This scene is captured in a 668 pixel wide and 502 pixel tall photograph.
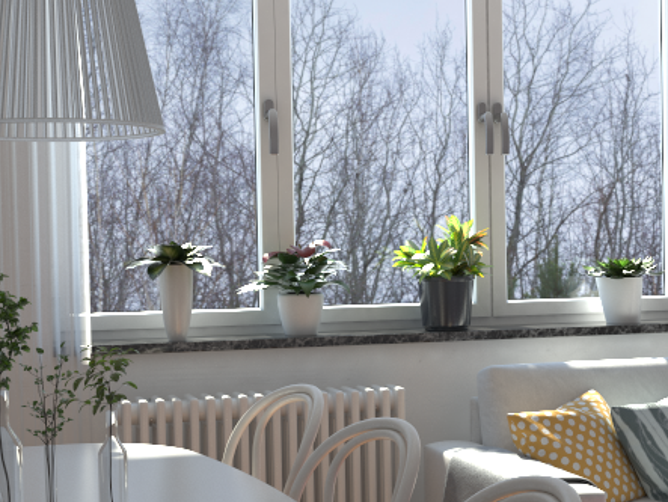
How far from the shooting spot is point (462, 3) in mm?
4677

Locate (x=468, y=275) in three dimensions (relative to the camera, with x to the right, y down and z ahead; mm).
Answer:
(444, 80, 4407)

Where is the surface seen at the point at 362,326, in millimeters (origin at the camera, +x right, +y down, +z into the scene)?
(98, 257, 4551)

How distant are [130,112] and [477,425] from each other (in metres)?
2.69

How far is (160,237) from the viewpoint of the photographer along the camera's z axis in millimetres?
4404

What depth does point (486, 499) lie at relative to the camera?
1.77 m

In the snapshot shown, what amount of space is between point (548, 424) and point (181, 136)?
1548 mm

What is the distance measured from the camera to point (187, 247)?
4.16 meters

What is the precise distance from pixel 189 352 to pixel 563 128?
1.60m

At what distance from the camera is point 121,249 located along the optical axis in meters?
4.37

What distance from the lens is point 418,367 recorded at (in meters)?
4.36

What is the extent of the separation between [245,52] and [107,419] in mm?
2501

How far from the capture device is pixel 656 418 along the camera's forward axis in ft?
12.7

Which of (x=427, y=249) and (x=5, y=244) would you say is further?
(x=427, y=249)

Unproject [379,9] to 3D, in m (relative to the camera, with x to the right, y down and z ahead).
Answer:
(0.16, -0.83, 4.60)

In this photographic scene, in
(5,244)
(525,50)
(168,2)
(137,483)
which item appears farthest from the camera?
(525,50)

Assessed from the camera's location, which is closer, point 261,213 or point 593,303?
point 261,213

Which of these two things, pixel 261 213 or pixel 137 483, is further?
pixel 261 213

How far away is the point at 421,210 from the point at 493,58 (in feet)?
1.94

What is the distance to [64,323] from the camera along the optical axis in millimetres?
3989

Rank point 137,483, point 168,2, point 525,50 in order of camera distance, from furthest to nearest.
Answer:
point 525,50 → point 168,2 → point 137,483

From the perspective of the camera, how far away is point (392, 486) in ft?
13.8

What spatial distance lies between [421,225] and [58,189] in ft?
4.26
